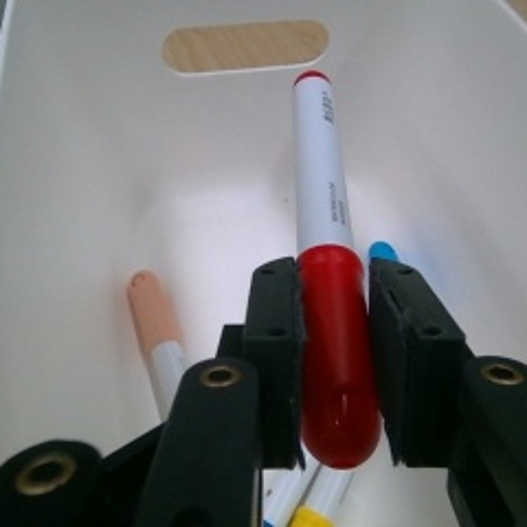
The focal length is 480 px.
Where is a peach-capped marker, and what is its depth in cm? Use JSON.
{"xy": [152, 315], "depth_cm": 23.7}
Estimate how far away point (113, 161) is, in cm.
24.5
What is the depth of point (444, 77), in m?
0.22
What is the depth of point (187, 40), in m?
0.39
